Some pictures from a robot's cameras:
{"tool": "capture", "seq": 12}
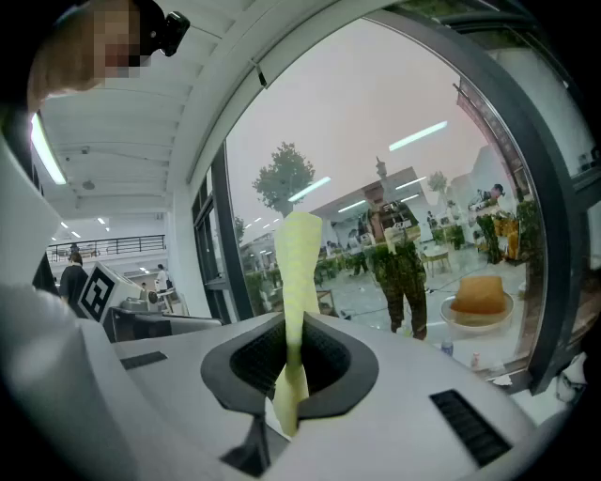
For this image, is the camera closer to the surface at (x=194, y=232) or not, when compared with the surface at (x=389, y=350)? no
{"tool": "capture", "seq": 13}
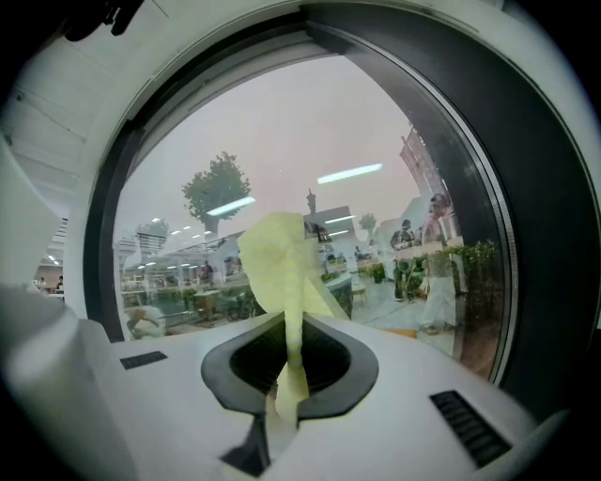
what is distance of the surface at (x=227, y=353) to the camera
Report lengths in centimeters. 12.7
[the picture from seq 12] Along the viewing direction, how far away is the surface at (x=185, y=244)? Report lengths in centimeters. 153.0
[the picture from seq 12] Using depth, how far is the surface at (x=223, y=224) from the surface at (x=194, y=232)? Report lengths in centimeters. 95.4
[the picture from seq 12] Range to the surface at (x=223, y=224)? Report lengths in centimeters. 105.0
